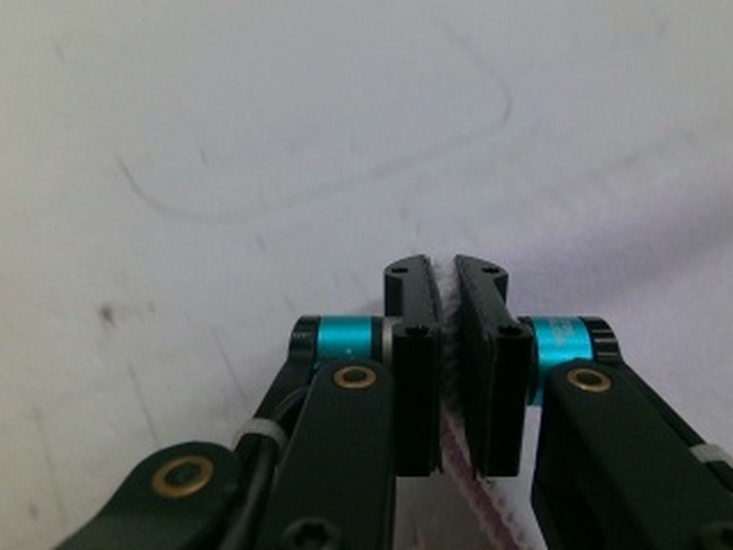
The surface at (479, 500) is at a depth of 3.5 inches.
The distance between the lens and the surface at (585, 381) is 2.8 inches.
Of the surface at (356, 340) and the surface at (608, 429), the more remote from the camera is the surface at (356, 340).
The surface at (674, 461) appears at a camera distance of 2.1 inches.
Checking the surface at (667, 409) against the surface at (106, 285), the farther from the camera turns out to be the surface at (106, 285).
